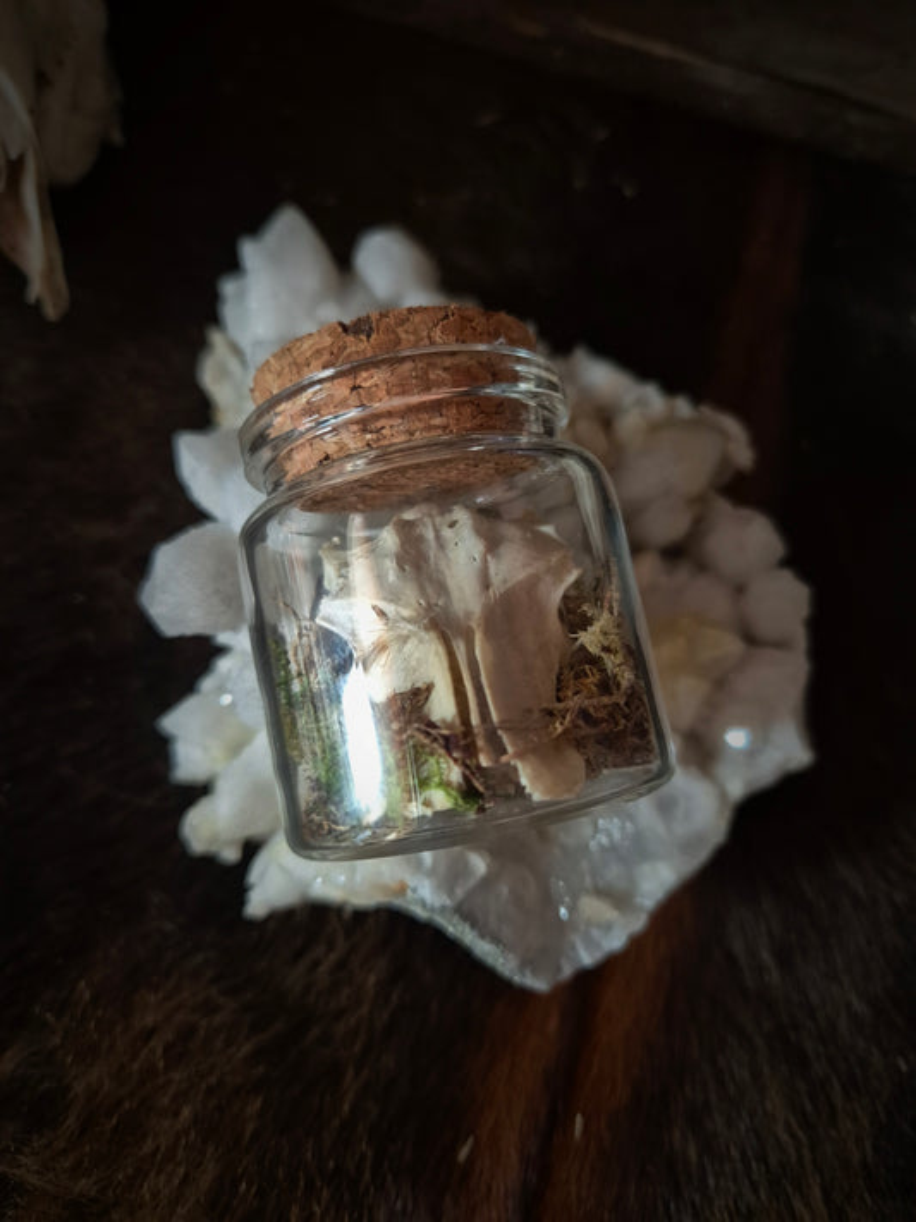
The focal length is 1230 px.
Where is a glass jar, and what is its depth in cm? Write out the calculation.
Position in the image: (437, 590)
Endpoints: (385, 311), (488, 832)
Span in pixels = sqrt((488 - 385)^2 + (832 - 311)^2) = 531 px
Physical span: about 6.0 cm
Distance = focal length * physical span / span in pixels = 1230 * 6.0 / 531 = 13.9 cm
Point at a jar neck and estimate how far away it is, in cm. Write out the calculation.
Position in the image: (401, 406)
Endpoints: (239, 440), (559, 378)
Span in pixels = sqrt((559 - 239)^2 + (440 - 378)^2) = 326 px
Physical span: about 3.6 cm
Distance = focal length * physical span / span in pixels = 1230 * 3.6 / 326 = 13.6 cm
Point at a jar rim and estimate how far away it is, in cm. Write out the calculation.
Position in the image: (318, 425)
Endpoints: (239, 432), (555, 370)
Span in pixels = sqrt((555 - 239)^2 + (432 - 370)^2) = 322 px
Physical span: about 3.7 cm
Distance = focal length * physical span / span in pixels = 1230 * 3.7 / 322 = 14.1 cm
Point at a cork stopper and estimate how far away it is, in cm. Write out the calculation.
Position in the image: (394, 392)
Endpoints: (246, 427), (538, 361)
Span in pixels = sqrt((538 - 246)^2 + (427 - 361)^2) = 299 px
Physical span: about 3.3 cm
Distance = focal length * physical span / span in pixels = 1230 * 3.3 / 299 = 13.6 cm
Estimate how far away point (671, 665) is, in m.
0.171
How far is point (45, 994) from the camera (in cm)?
16.1
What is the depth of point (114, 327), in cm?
17.5
